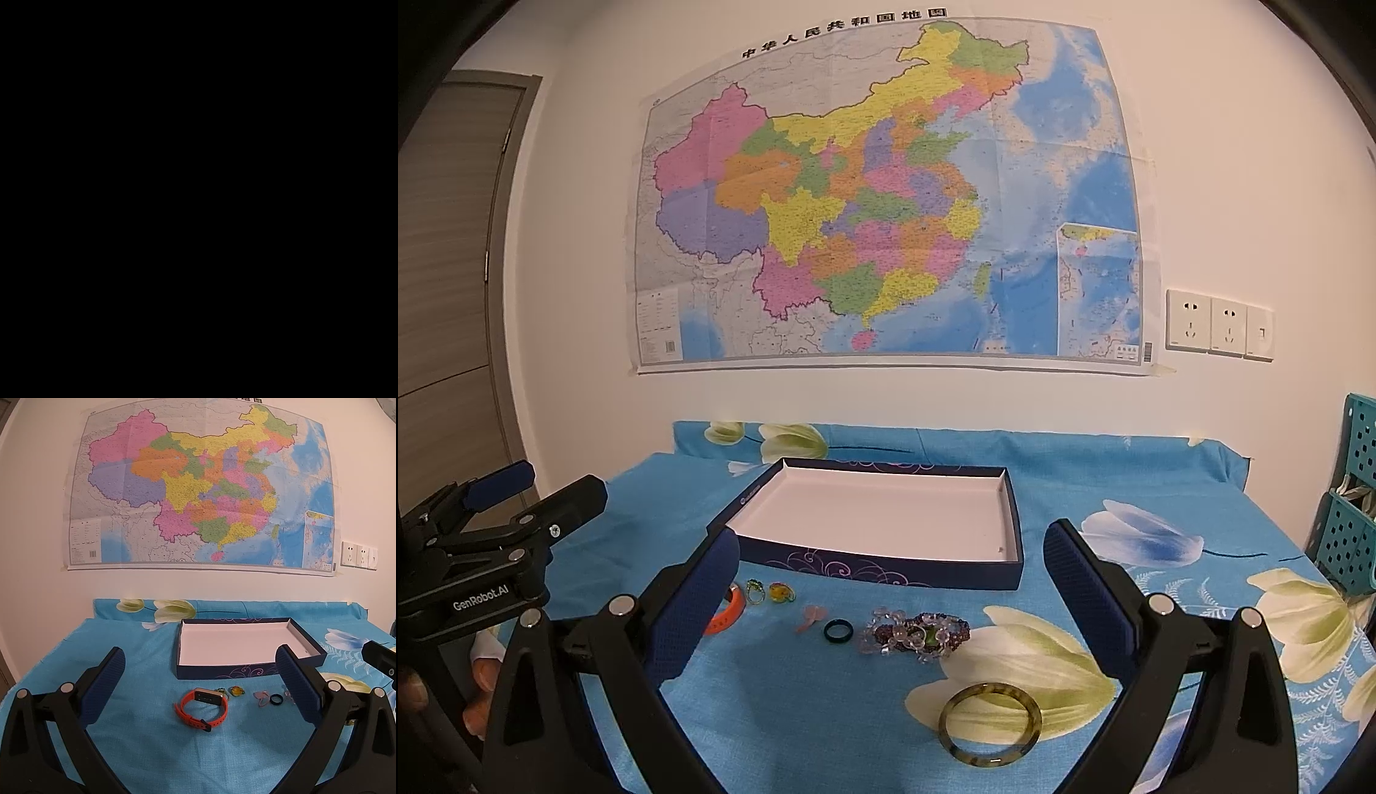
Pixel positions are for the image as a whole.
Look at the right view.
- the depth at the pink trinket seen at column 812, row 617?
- around 0.264 metres
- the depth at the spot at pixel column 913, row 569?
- around 0.291 metres
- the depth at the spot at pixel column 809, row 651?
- around 0.231 metres
